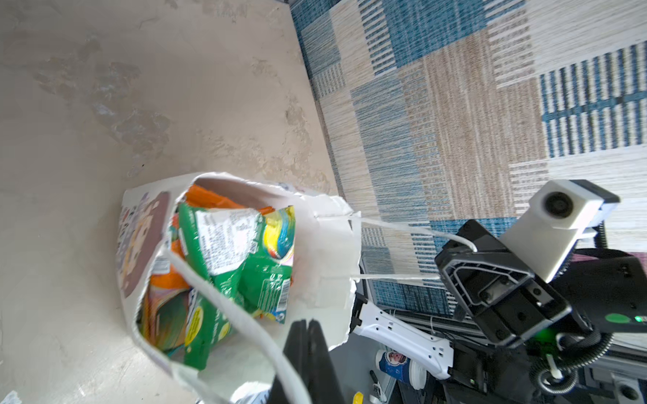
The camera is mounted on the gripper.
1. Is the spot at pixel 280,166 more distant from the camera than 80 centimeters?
no
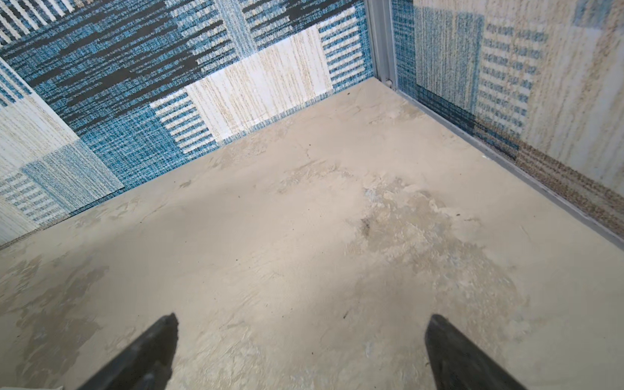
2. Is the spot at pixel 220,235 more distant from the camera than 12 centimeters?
yes
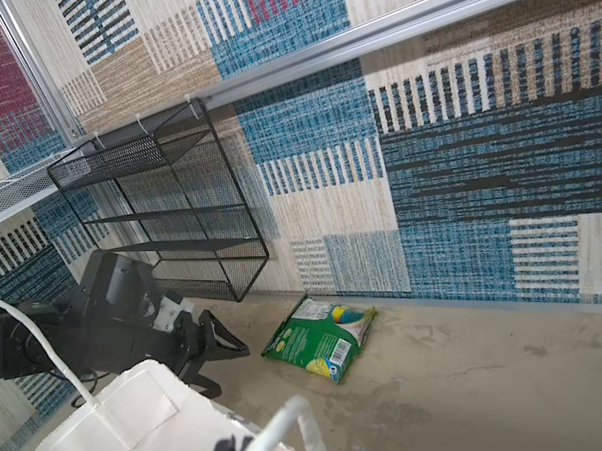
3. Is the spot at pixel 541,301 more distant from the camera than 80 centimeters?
no
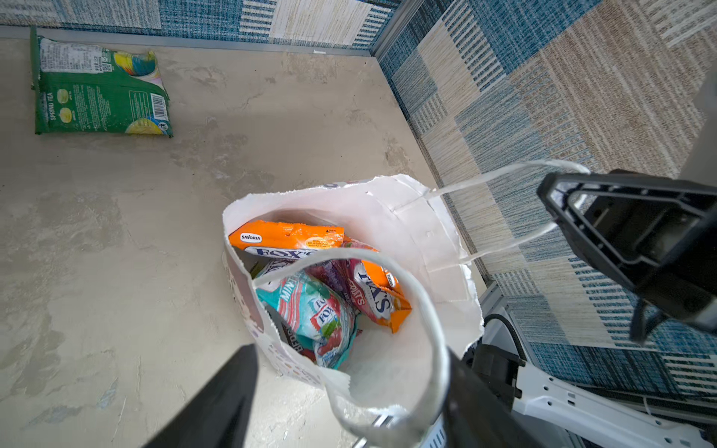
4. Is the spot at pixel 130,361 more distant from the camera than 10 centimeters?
yes
